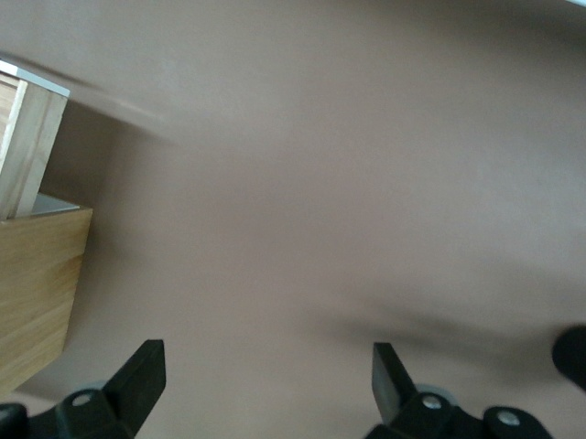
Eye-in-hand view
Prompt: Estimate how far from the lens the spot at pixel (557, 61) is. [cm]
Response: 49.0 centimeters

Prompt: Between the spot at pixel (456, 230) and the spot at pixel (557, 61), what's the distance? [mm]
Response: 271 millimeters

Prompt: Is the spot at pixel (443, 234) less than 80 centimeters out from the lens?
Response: yes

